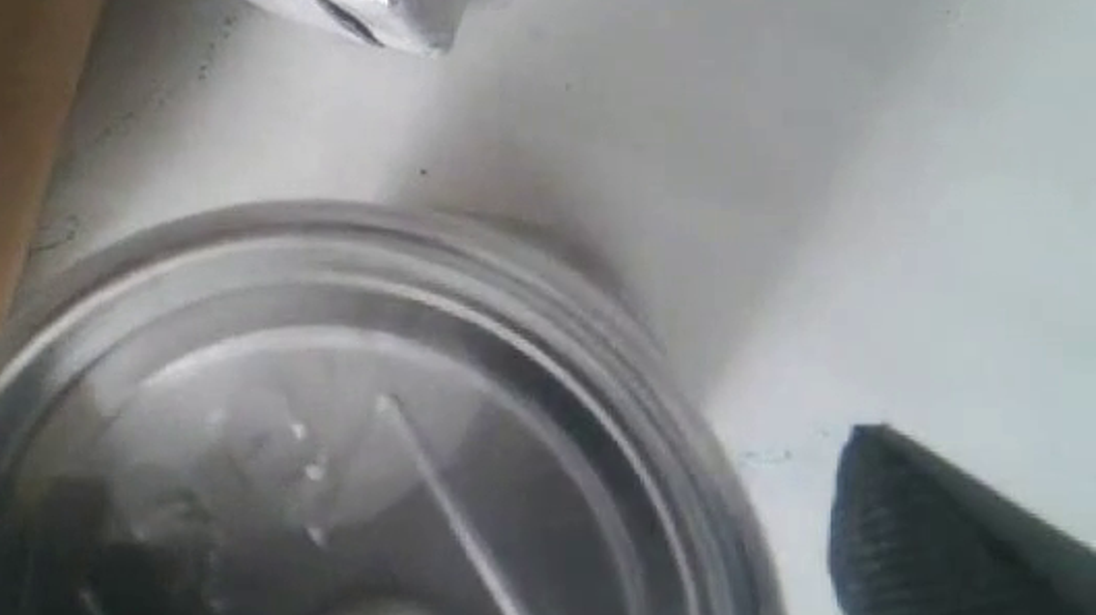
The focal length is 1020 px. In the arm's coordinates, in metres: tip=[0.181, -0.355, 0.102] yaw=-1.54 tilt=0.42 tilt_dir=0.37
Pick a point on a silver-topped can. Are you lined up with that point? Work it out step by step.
Silver-topped can: pixel (328, 483)
Where the gripper would land: (445, 500)
Offset right in the image ≈ -0.005 m
Offset up in the image ≈ 0.009 m
Image right, in the arm's axes = (cos(yaw), sin(yaw)) = (cos(-1.54), sin(-1.54)) = (0.031, -1.000)
Image up, in the arm's axes = (-sin(yaw), cos(yaw)) = (1.000, 0.031)
Move = offset right × image right + offset up × image up = -0.005 × (0.031, -1.000) + 0.009 × (1.000, 0.031) = (0.009, 0.005) m
New position = tip + move = (0.181, -0.355) + (0.009, 0.005) = (0.190, -0.350) m
Length of the move = √(0.009² + 0.005²) = 0.010 m
Lined up (within 0.02 m)? 0.010 < 0.02, so yes
